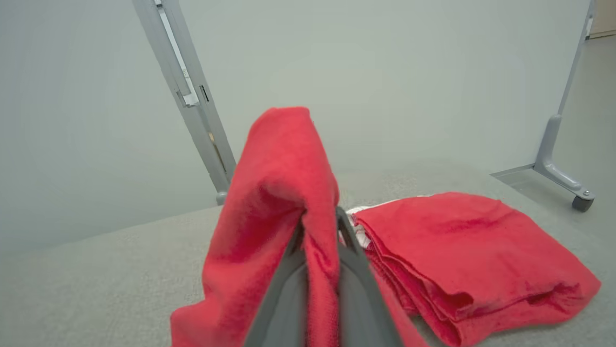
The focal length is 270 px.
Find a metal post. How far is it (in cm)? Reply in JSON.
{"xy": [194, 108], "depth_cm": 61.2}
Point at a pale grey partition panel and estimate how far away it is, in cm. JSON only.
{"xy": [399, 80], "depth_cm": 66.3}
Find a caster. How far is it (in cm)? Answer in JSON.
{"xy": [581, 202], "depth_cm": 78.7}
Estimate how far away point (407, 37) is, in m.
0.610
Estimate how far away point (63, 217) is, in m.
0.681
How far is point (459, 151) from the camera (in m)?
0.806
